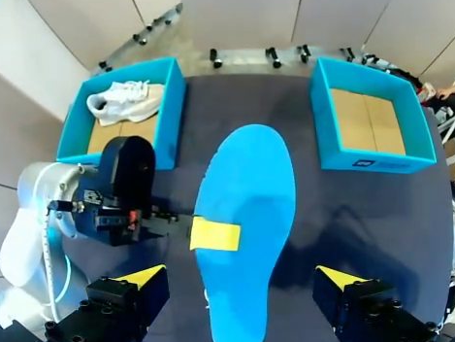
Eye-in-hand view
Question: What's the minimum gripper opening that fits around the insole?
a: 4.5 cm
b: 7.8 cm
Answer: b

